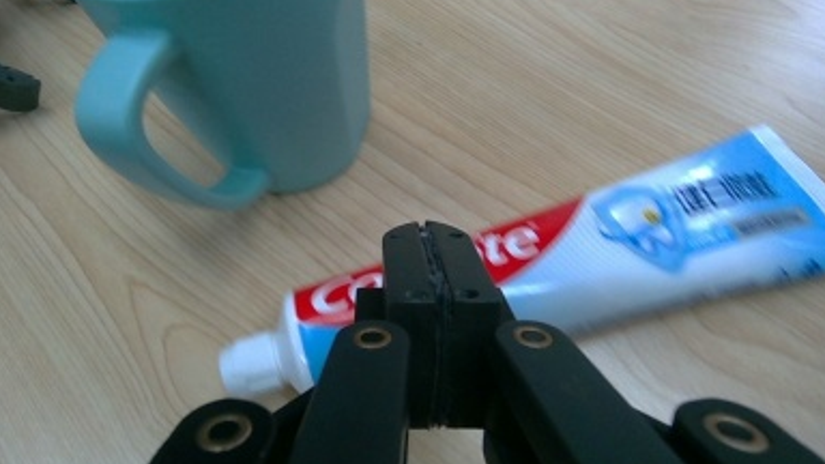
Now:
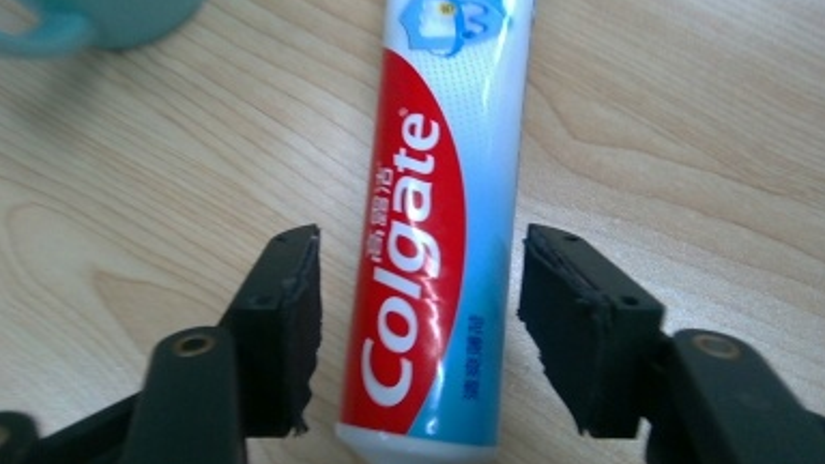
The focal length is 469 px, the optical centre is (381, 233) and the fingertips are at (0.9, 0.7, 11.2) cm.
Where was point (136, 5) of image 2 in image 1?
[307, 164]
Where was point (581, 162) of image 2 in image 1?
[716, 355]
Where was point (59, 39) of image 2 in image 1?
[244, 192]
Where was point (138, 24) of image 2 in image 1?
[301, 175]
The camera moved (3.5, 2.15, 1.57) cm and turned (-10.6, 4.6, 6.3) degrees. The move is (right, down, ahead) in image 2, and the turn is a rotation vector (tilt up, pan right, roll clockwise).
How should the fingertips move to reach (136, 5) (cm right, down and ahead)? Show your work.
Match in image 1: (307, 164)
Lens distortion: small
Corrected for the turn = (307, 164) rotated by (10.6, -4.6, -6.3) degrees = (251, 81)
Parallax in x = 251 - 136 = 115 px
Pixels from centre = 251 - 381 = -130 px
Depth = (focal length * move right - pixels from centre * move ahead) / parallax = (469 * 3.5 - (-130) * 1.57) / 115 = (1641.5 - (-204.1)) / 115 = 1845.6 / 115 = 16.0 cm
Right of the camera: about -8.5 cm
Down from the camera: about -7.9 cm
From the fingertips = (right, down, depth) - fingertips = (-8.5, -7.9, 16.0) - (0.9, 0.7, 11.2) = (-9.4, -8.6, 4.8) cm
Would closing now pinch that exact spot? no
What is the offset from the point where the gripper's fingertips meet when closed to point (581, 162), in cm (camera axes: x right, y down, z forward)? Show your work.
Match in image 1: (716, 355)
Lens distortion: small
Corrected for the turn = (716, 355) rotated by (10.6, -4.6, -6.3) degrees = (661, 230)
Parallax in x = 661 - 581 = 80 px
Pixels from centre = 661 - 381 = 280 px
Depth = (focal length * move right - pixels from centre * move ahead) / parallax = (469 * 3.5 - 280 * 1.57) / 80 = (1641.5 - 439.6) / 80 = 1201.9 / 80 = 15.0 cm
Right of the camera = (x - centre x) * depth / focal length = (581 - 381) * 15.0 / 469 = 6.4 cm
Down from the camera = (y - centre y) * depth / focal length = (162 - 233) * 15.0 / 469 = -2.3 cm
From the fingertips = (right, down, depth) - fingertips = (6.4, -2.3, 15.0) - (0.9, 0.7, 11.2) = (5.5, -3.0, 3.8) cm
Would closing now pinch that exact spot? no
